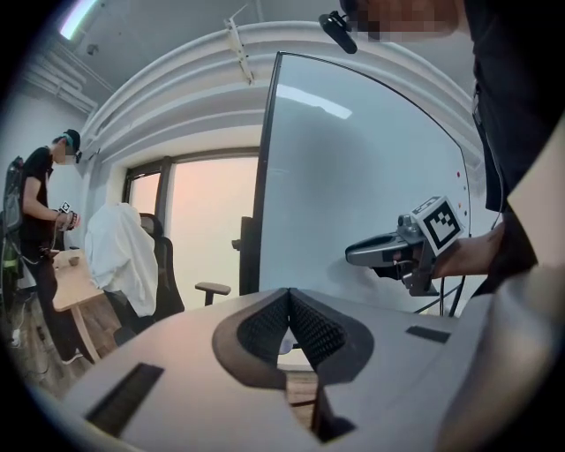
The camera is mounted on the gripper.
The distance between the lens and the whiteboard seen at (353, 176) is 0.28 meters.
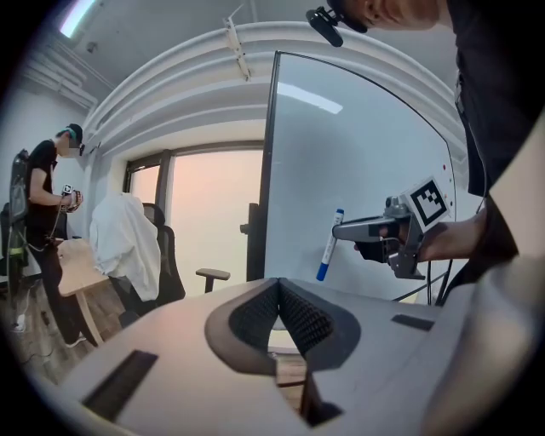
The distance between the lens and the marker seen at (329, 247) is 0.22 meters.
